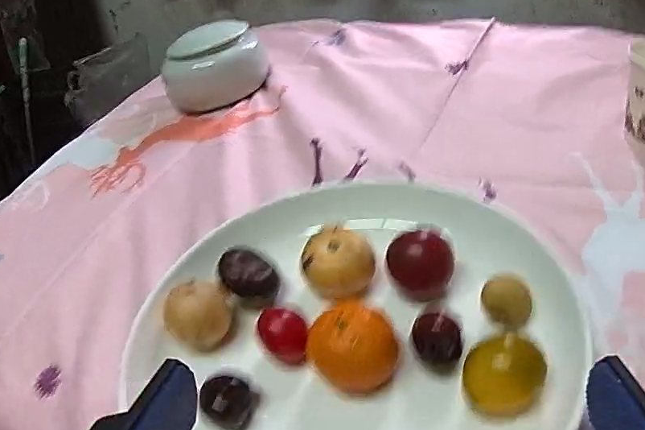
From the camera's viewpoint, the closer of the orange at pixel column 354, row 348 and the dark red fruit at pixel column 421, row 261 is the orange.
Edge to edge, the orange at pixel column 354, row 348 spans 48 millimetres.
